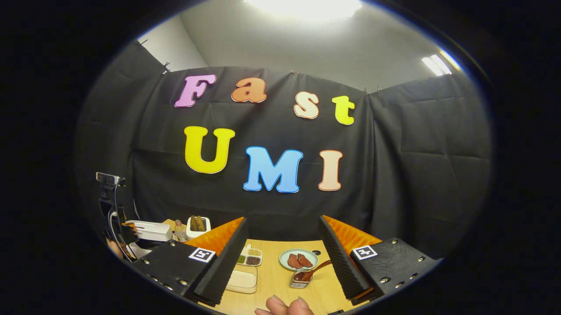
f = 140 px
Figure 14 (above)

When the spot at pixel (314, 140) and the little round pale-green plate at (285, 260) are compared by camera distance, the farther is the spot at pixel (314, 140).
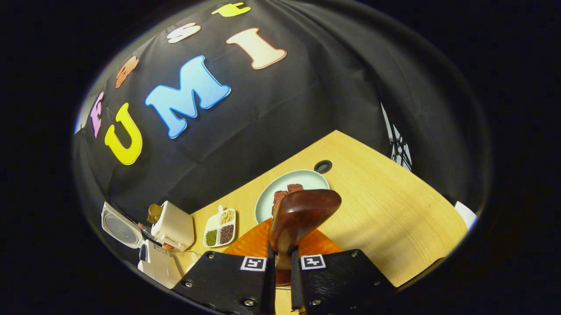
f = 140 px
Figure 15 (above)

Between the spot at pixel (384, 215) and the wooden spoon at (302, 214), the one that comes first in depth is the wooden spoon at (302, 214).
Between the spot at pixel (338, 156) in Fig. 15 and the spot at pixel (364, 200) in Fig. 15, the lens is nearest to the spot at pixel (364, 200) in Fig. 15.
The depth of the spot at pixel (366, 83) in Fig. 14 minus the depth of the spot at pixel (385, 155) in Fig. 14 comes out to 70.9 cm.
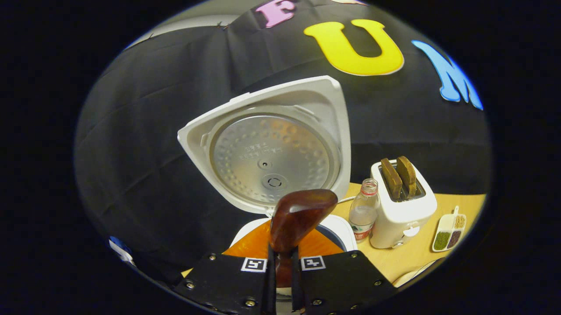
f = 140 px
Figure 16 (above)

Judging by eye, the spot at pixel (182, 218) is 66.4 cm from the camera.
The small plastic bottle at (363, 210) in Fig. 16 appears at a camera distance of 21.6 cm.
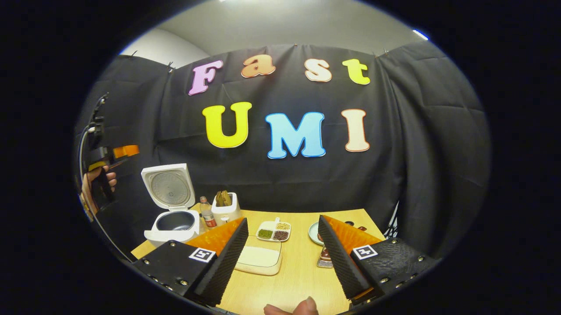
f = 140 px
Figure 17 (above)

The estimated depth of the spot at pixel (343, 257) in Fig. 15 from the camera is 6.1 cm.
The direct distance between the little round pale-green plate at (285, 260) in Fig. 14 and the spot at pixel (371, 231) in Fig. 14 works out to 63.7 cm.
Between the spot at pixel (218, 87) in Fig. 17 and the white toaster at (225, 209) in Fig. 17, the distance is 84.2 cm.
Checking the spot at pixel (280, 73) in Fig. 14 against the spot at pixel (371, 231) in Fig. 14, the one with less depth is the spot at pixel (371, 231) in Fig. 14.
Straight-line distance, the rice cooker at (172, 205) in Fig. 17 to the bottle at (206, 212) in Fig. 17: 18.7 cm.
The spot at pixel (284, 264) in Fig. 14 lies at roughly 50.2 cm from the camera.
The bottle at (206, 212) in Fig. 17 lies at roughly 54.3 cm from the camera.
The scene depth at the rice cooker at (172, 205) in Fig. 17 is 48.6 cm.
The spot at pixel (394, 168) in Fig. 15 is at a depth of 24.6 cm.
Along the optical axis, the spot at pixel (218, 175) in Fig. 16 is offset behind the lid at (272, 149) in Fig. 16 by 4.3 cm.
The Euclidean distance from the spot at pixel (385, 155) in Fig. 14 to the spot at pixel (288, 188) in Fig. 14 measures 74.7 cm.
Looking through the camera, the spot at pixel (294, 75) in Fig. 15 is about 45.5 cm away.
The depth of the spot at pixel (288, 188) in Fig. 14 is 84.5 cm.
